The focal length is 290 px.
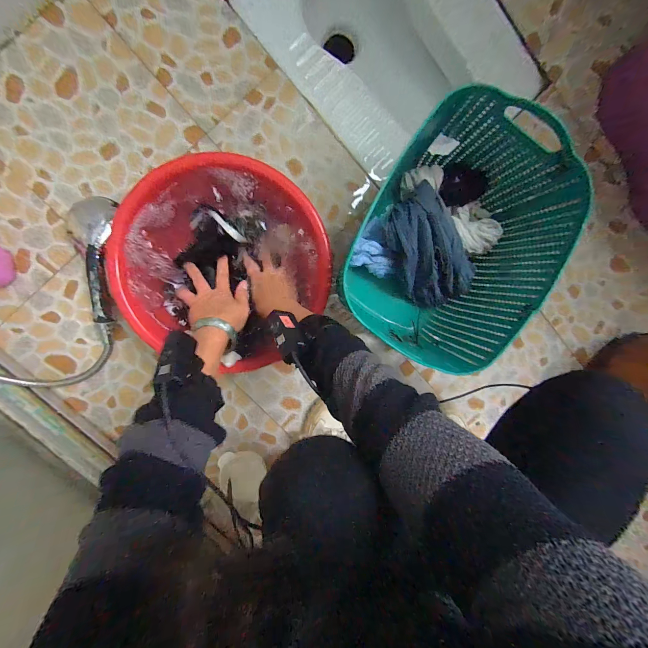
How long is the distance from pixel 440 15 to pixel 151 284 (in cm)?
80.9

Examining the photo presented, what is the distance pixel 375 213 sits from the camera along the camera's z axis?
53.1 centimetres

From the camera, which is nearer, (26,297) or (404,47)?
(26,297)

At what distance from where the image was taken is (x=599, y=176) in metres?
0.649

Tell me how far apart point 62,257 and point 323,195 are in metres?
0.518

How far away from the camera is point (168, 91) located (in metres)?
0.534

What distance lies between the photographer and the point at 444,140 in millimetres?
529

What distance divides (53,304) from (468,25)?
1010mm

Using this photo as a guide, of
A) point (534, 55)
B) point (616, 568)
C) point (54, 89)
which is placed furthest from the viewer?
point (534, 55)

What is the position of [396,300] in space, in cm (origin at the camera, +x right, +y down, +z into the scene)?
(14.9, -4.8, 58.8)

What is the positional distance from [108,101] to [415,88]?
0.680 meters

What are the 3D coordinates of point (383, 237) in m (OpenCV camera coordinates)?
(0.111, -0.162, 0.537)

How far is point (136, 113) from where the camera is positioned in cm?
53.4

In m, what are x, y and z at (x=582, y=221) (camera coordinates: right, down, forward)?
(0.384, -0.152, 0.427)

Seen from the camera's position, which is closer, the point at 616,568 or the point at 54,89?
the point at 616,568

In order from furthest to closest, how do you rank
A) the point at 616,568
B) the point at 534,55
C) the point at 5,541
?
the point at 534,55 → the point at 5,541 → the point at 616,568

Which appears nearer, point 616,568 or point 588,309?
point 616,568

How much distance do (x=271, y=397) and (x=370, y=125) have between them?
605 mm

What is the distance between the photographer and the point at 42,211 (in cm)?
54.1

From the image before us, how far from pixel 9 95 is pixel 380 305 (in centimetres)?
78.4

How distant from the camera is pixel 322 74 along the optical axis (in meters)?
0.574

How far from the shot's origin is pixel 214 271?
509 millimetres

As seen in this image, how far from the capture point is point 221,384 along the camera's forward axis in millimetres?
593
